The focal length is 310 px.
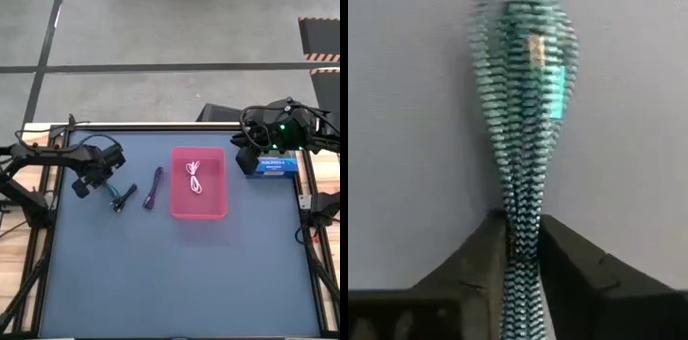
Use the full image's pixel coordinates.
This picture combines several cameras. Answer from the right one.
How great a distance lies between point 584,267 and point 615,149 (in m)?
0.063

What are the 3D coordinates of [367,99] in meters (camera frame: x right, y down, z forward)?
(-0.051, -0.024, 0.099)

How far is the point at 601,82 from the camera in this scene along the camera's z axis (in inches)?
4.52

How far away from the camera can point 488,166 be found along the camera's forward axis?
11.1 cm

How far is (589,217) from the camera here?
12.2cm

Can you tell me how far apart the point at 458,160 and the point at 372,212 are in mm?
36

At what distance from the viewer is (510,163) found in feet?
0.315

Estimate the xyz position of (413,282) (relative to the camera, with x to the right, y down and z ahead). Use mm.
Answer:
(-39, 42, 112)

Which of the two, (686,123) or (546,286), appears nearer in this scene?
(546,286)

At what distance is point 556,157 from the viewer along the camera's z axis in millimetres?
116

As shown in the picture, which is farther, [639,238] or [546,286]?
[639,238]

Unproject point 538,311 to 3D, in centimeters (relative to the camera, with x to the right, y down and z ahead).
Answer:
(0.7, 4.8, 10.3)

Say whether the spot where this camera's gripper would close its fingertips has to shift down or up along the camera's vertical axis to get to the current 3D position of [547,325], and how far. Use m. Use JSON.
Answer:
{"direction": "down", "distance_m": 0.040}

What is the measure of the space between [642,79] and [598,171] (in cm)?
3.8

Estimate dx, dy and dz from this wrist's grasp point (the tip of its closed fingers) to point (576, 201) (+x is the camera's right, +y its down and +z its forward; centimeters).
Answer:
(2.1, -0.8, 1.0)

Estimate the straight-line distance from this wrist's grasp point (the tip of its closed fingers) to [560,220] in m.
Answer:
0.018

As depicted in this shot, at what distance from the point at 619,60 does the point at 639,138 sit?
3.0 centimetres

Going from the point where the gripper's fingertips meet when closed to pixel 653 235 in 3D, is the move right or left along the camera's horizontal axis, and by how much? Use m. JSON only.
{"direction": "right", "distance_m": 0.054}

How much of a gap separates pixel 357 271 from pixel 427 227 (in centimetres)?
3.0

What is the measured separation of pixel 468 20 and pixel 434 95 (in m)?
0.028

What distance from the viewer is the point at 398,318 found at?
0.111ft

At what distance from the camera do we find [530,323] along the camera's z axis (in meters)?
0.101

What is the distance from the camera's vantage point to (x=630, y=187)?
12.4 centimetres

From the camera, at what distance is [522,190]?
0.315 feet
